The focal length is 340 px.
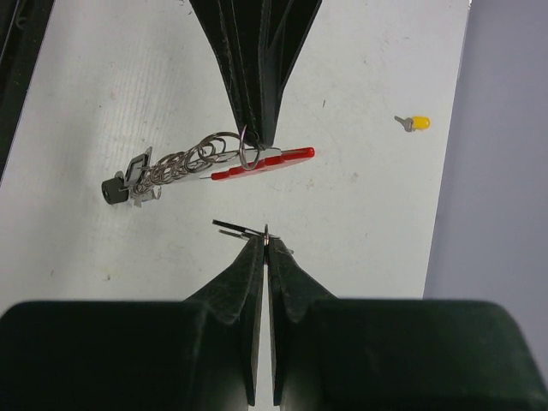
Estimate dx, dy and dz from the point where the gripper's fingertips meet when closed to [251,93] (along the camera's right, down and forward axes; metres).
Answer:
(-0.005, -0.062, -0.017)

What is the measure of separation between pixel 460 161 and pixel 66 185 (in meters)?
0.703

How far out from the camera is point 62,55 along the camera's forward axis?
318mm

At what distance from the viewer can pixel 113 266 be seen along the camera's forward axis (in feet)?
1.143

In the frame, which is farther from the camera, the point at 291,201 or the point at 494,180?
the point at 494,180

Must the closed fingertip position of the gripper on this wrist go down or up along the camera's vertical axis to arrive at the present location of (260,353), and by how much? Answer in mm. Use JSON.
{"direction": "down", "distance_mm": 184}

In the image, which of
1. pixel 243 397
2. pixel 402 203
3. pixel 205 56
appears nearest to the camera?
pixel 243 397

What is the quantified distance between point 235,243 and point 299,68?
264 mm

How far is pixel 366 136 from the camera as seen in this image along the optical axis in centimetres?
56.8

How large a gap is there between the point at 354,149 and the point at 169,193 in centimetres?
31.4

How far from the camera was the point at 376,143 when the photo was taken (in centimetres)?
58.1

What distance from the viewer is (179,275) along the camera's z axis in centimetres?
38.9

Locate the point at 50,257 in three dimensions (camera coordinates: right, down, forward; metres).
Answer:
(-0.210, 0.050, 0.317)

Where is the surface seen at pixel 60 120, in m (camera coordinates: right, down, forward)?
(-0.203, -0.080, 0.319)

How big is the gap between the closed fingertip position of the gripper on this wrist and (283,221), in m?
0.325

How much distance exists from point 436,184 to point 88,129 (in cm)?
63.5

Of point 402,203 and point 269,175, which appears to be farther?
point 402,203

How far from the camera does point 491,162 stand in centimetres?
64.6

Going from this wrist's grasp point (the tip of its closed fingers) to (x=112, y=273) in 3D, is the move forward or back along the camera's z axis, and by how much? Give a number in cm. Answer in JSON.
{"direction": "forward", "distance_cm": 19.9}

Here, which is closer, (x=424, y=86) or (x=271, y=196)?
(x=271, y=196)

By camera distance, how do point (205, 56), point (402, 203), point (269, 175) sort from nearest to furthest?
point (205, 56)
point (269, 175)
point (402, 203)

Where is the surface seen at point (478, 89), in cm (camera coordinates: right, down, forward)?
(43.2, -24.1, 70.0)

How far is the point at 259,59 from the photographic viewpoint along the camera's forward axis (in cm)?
12.3

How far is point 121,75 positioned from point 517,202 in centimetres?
65.6

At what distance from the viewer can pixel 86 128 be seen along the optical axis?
0.331m

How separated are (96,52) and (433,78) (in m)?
0.616

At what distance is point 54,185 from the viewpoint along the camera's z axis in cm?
31.8
